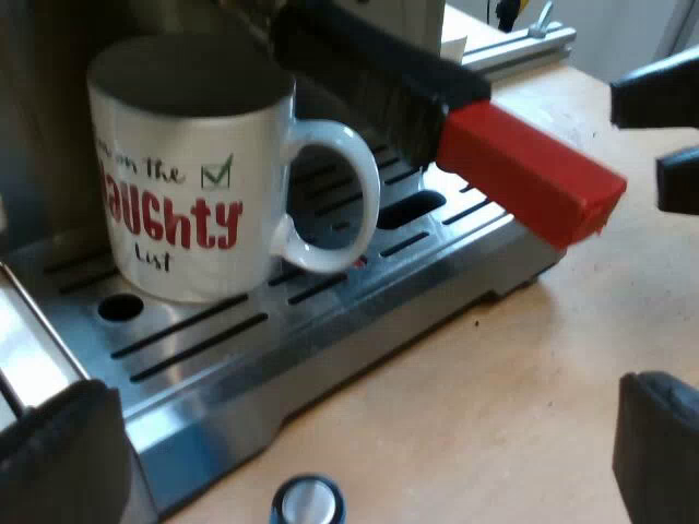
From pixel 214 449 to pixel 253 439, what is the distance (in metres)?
0.02

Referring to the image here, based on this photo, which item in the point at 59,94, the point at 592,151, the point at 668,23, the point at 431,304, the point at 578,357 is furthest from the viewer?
the point at 668,23

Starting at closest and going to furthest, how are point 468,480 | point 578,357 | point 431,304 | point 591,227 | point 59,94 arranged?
point 591,227
point 59,94
point 468,480
point 431,304
point 578,357

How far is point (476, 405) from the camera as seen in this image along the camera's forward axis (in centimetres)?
34.8

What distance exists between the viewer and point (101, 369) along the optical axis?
0.26 m

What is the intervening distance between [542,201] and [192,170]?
0.461ft

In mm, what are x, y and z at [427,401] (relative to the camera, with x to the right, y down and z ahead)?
(36, 64, 345)

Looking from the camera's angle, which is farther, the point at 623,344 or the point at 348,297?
the point at 623,344

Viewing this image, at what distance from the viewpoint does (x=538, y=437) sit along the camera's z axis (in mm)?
338

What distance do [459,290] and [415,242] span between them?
3.6 cm

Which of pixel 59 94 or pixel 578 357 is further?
pixel 578 357

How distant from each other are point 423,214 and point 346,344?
112 millimetres

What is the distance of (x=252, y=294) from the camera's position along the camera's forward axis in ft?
1.01

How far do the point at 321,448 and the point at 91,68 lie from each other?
0.627ft

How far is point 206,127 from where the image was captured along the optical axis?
23.9 cm

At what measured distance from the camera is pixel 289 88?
26.2 centimetres

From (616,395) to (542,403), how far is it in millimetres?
51

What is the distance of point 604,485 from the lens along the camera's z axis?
0.32 metres

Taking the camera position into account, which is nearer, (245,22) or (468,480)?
(245,22)

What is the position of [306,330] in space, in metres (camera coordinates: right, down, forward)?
(-0.024, 0.023, 0.299)

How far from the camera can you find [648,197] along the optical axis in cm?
53.1

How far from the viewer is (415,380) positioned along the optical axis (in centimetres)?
35.5

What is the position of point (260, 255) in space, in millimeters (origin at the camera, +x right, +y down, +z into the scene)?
(-44, -10, 298)
